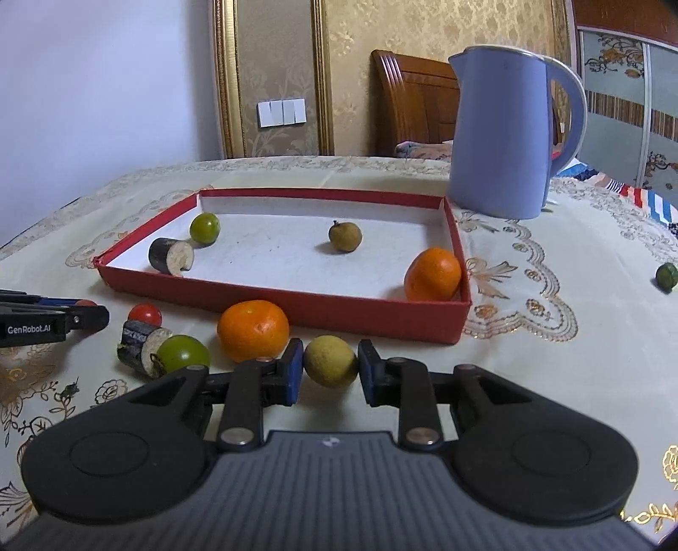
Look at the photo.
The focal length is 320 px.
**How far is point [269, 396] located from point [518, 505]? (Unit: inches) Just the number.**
3.1

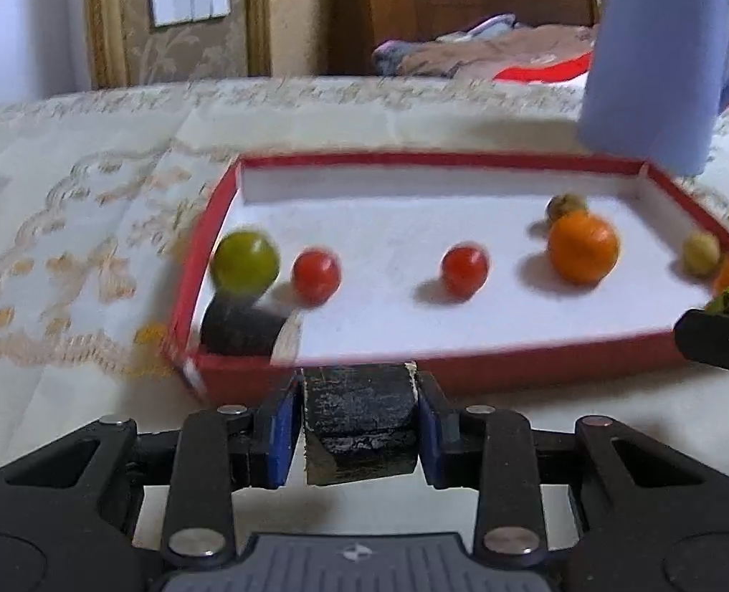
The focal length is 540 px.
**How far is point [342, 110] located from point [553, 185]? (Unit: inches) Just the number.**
10.3

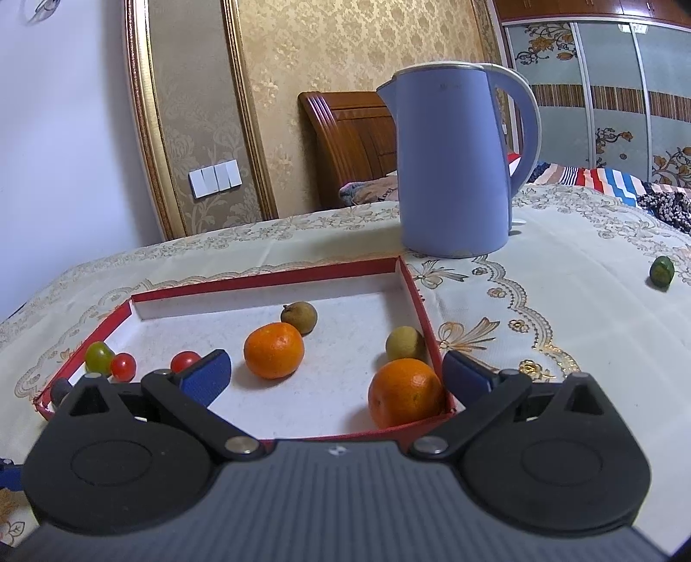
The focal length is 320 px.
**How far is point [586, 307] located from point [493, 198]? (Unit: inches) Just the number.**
6.9

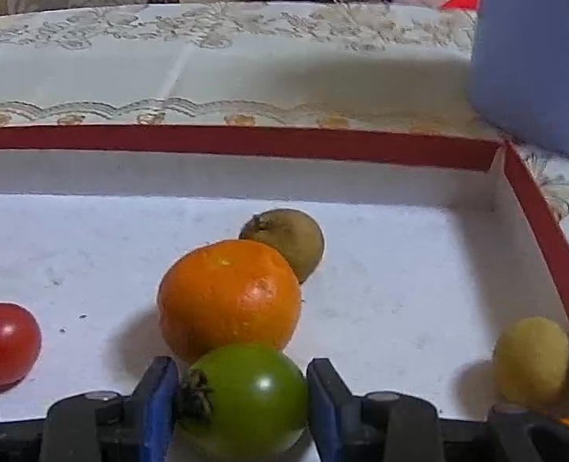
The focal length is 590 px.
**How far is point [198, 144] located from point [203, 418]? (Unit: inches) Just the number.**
5.9

